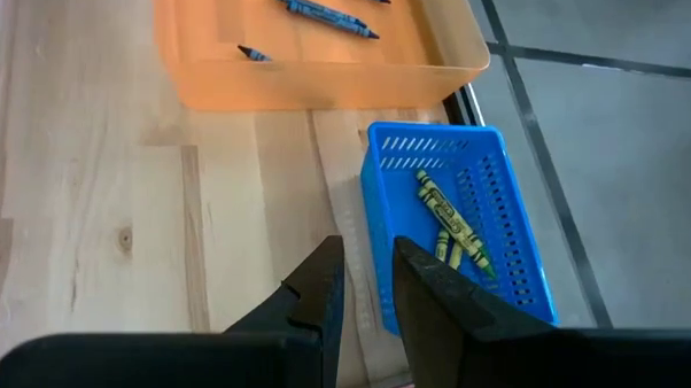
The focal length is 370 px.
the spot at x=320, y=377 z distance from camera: 53 millimetres.
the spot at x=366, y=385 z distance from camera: 252 millimetres.
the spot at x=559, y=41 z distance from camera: 1940 millimetres.
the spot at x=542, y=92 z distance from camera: 1747 millimetres.
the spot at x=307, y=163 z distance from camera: 298 millimetres.
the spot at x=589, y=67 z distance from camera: 1936 millimetres.
